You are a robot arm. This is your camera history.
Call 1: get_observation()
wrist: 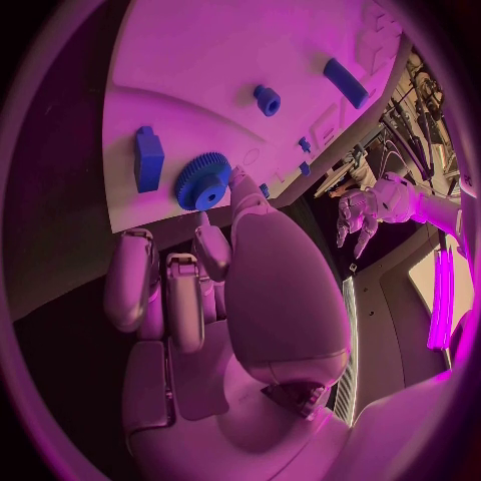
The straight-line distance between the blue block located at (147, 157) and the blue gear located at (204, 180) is 6.1 cm.
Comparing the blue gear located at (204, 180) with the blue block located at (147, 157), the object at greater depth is the blue gear.
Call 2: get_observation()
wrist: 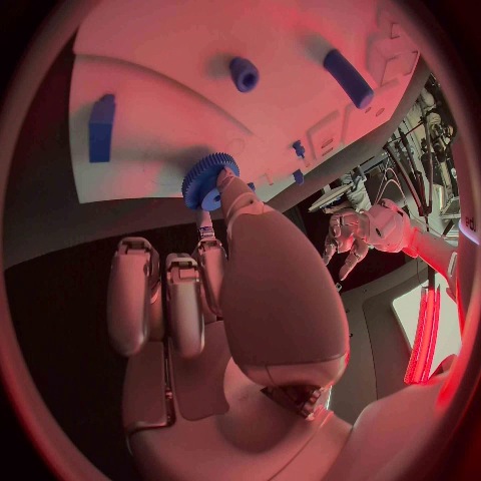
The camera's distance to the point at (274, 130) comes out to 12.2 cm.
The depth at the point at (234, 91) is 6.8 cm.
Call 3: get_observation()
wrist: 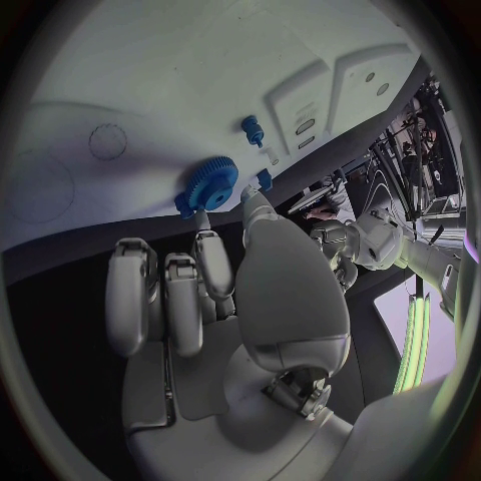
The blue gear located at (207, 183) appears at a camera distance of 12.5 cm.
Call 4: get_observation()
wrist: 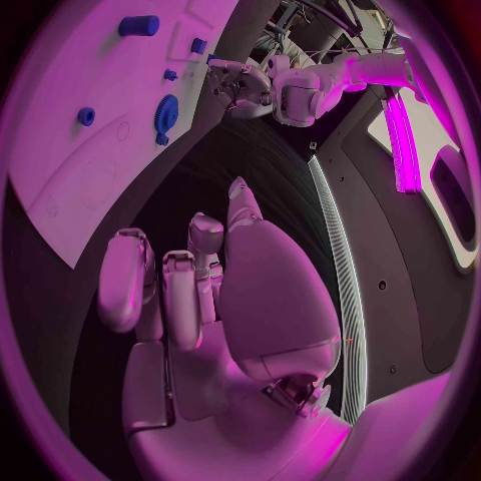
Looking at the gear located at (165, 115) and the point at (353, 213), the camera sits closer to the gear located at (165, 115).
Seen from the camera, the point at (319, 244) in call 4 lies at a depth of 132.6 cm.
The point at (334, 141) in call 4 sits 194.5 cm from the camera.
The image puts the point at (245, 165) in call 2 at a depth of 17.3 cm.
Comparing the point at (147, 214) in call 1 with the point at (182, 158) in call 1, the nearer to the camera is the point at (182, 158) in call 1.
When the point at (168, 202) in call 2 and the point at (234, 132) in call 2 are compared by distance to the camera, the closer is the point at (234, 132) in call 2.
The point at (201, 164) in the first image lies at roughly 10.3 cm from the camera.
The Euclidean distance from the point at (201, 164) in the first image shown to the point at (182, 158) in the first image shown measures 1.7 cm.
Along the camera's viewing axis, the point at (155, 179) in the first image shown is 6.4 cm out.
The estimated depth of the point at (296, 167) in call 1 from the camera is 26.6 cm.
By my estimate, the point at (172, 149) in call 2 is 9.9 cm from the camera.
